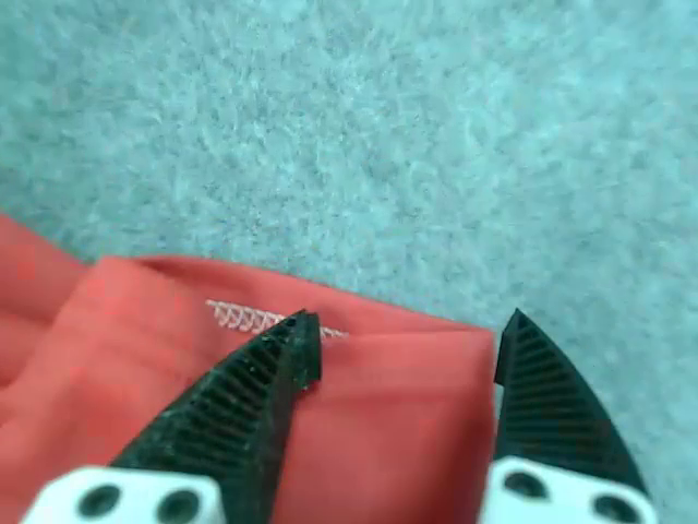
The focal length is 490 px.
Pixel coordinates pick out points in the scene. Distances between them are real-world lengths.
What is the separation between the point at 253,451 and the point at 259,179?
76mm

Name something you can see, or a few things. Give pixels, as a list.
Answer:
- red shirt (359, 436)

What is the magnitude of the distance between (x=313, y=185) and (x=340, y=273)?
0.086 ft

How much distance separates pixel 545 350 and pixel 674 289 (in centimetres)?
7.3

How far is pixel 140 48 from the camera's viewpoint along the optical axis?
0.435 feet

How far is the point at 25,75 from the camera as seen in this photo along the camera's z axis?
12.9 centimetres

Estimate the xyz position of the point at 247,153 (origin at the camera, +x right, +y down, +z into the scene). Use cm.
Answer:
(-2.6, -2.8, 13.7)

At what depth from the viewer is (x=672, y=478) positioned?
155mm

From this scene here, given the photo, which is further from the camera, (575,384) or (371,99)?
(371,99)

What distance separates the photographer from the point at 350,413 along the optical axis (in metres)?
0.132

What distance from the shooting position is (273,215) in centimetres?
13.9

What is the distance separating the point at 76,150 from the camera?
132 millimetres

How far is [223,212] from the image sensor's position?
137 mm

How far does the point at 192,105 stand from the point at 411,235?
0.232 feet

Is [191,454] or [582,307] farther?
[582,307]

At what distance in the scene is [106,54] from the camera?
132 mm

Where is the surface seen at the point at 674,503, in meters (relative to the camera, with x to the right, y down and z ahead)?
(0.105, 0.079, 0.155)
